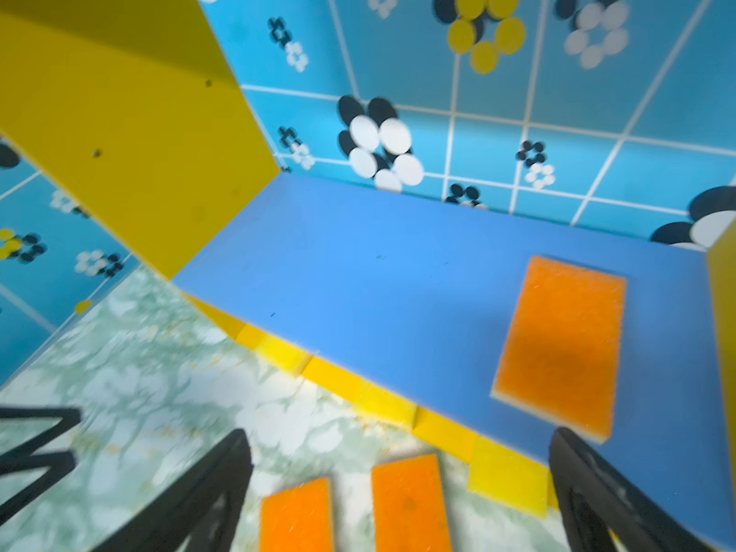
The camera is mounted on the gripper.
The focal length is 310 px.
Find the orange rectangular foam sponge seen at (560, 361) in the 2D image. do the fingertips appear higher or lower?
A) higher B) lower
B) lower

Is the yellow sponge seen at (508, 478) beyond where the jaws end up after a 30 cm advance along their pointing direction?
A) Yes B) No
B) No

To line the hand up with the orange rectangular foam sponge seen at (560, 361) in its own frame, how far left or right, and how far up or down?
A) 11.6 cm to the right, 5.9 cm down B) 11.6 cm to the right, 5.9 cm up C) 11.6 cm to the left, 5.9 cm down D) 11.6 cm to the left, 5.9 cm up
A) 11.6 cm to the right, 5.9 cm down

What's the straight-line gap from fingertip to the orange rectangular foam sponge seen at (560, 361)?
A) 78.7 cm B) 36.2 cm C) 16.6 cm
C) 16.6 cm

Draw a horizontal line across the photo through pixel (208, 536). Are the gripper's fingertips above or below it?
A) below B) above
B) above

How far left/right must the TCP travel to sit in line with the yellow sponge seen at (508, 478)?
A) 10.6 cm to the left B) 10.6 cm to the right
B) 10.6 cm to the right

